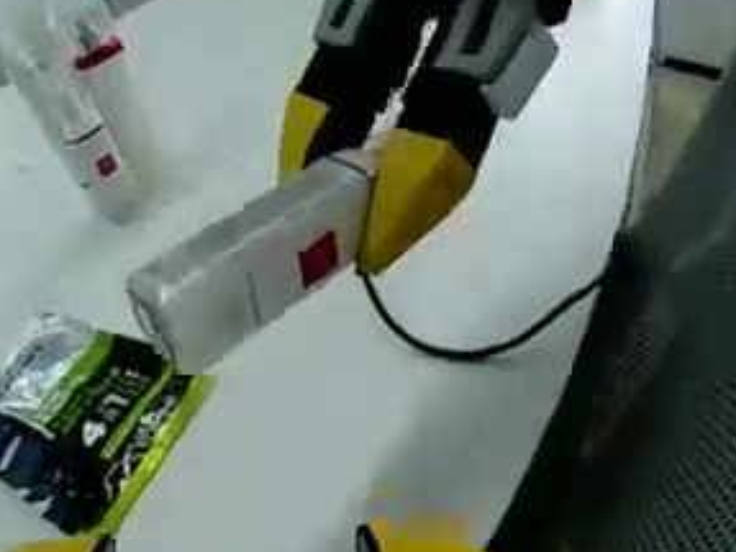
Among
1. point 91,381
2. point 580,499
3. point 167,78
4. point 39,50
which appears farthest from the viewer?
point 167,78

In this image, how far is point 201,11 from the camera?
91.5cm

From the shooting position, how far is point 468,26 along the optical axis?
6.20 inches

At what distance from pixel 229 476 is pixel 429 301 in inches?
5.34

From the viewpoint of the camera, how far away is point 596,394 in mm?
235

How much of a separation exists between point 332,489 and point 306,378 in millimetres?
63

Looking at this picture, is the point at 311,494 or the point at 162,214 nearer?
the point at 311,494

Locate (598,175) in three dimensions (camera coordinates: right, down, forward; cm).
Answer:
(16.1, -6.6, 34.4)

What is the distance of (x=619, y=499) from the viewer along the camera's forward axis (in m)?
0.190

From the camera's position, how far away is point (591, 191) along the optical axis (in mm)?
334

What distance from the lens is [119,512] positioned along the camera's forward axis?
21.5 centimetres

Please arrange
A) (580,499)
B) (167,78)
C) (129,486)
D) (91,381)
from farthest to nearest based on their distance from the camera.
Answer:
(167,78)
(91,381)
(129,486)
(580,499)

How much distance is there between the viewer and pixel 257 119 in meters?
0.488

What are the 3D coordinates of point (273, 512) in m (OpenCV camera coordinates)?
(-0.036, 0.101, 0.213)

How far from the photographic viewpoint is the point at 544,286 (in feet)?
0.930

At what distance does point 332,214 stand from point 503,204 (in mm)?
204

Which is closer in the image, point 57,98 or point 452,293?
point 452,293

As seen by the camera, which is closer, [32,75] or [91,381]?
[91,381]

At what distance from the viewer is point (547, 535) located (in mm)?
192

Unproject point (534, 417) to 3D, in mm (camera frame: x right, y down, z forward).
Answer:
(77, 61, 229)

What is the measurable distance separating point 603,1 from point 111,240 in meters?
0.662

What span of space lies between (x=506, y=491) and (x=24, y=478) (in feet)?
0.787
